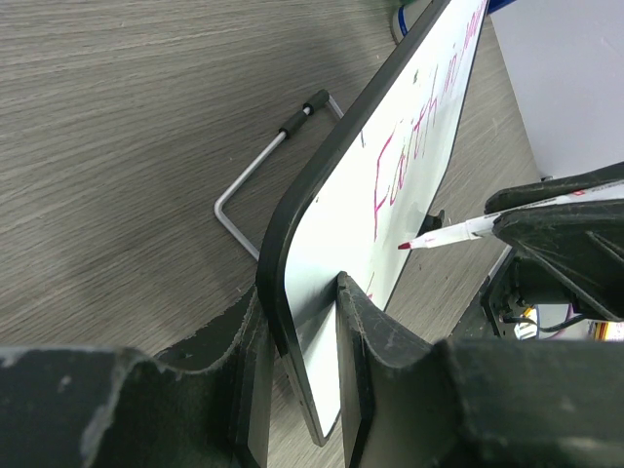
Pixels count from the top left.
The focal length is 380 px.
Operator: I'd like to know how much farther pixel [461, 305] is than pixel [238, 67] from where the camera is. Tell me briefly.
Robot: Approximately 16.5 centimeters.
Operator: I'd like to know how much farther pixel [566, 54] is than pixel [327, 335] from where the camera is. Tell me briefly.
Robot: Approximately 44.6 centimeters.
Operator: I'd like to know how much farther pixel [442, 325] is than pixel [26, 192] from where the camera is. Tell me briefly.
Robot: Approximately 22.1 centimeters.
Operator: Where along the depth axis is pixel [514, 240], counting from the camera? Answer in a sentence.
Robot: The camera is 17.4 centimeters from pixel [514, 240].
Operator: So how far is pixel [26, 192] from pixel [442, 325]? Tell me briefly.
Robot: Close to 36.2 centimeters.
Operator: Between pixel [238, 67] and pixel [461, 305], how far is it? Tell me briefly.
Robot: 33.6 centimeters or so.
